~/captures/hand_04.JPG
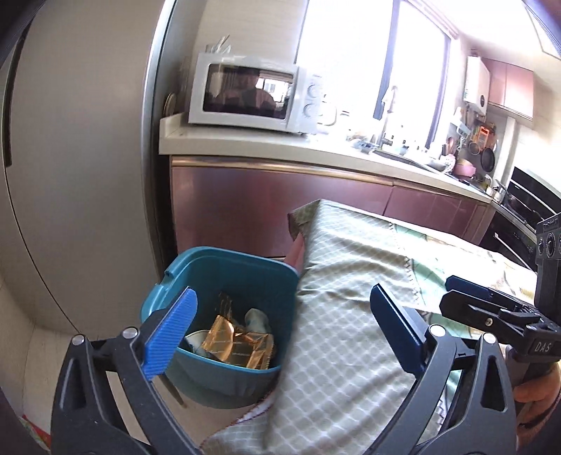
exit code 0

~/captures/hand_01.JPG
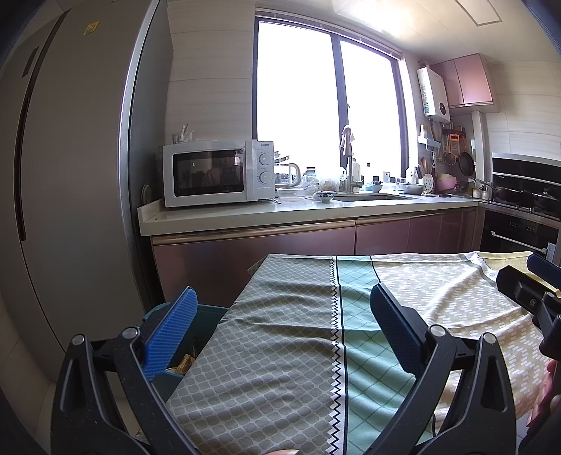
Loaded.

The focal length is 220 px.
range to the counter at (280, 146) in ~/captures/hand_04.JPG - 52.3 cm
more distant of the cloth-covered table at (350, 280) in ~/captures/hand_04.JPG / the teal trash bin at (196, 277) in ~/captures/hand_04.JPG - The teal trash bin
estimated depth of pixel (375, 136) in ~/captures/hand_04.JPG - 113.3 cm
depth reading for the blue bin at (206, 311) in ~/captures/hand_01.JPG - 39.3 cm
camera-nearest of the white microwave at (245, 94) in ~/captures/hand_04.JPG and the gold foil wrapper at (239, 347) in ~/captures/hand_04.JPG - The gold foil wrapper
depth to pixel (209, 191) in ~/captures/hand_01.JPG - 79.5 cm
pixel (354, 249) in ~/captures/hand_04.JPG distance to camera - 31.5 cm
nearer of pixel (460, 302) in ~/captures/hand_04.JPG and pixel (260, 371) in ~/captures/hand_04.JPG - Pixel (460, 302) in ~/captures/hand_04.JPG
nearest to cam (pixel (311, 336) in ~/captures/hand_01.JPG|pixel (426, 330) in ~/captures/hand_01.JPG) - Pixel (426, 330) in ~/captures/hand_01.JPG
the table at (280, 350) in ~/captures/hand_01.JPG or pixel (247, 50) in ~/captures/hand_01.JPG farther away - Pixel (247, 50) in ~/captures/hand_01.JPG
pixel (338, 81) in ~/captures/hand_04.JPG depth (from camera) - 107.5 cm
